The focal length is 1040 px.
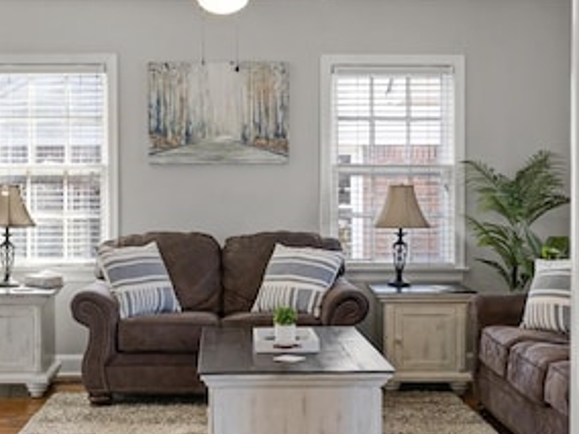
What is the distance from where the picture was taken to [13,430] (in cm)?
548

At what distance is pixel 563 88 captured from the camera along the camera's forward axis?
7367mm

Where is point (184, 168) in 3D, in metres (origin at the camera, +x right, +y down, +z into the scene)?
(-0.73, -0.34, 7.18)

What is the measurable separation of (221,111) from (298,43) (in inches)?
28.0

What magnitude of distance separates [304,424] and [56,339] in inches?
135

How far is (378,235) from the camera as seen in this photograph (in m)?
7.30

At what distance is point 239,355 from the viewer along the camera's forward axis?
456 centimetres

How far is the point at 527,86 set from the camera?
734 cm

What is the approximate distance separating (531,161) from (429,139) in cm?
72

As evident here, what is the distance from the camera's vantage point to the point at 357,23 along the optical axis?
7.24 meters

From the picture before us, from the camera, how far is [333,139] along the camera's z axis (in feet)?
23.8

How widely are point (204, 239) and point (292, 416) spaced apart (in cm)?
282

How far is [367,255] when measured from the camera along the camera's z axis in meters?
7.30

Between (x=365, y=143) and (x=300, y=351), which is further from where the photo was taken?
(x=365, y=143)

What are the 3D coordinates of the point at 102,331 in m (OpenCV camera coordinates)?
(-1.10, 0.68, 6.10)

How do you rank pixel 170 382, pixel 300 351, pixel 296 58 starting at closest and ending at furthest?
1. pixel 300 351
2. pixel 170 382
3. pixel 296 58

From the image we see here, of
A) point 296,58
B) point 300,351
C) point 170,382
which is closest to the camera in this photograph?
point 300,351

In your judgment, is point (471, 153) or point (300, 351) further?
point (471, 153)

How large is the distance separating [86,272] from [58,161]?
31.1 inches

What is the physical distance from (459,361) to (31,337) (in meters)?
2.71

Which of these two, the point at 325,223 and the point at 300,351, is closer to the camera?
the point at 300,351

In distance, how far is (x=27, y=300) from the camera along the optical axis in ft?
21.0

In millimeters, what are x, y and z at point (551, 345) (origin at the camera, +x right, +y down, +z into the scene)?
(1247, 613, 4979)
